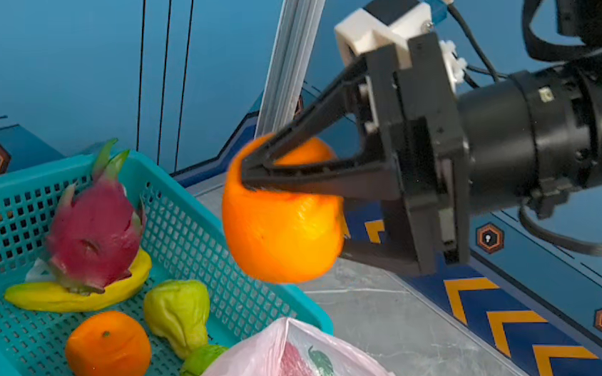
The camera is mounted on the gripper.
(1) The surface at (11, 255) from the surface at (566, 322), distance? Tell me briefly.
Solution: About 0.729 m apart.
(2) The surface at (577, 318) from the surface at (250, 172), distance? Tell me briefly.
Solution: About 0.622 m apart.
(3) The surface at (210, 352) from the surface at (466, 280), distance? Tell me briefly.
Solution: About 0.459 m apart.
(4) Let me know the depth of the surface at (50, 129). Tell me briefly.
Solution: Its depth is about 0.572 m.
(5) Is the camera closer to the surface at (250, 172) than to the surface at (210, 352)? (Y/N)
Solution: Y
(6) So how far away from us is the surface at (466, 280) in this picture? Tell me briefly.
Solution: Close to 0.749 m.
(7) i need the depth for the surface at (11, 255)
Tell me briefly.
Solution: 0.541 m from the camera.
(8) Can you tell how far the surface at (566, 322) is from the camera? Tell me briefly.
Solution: The depth is 0.666 m.
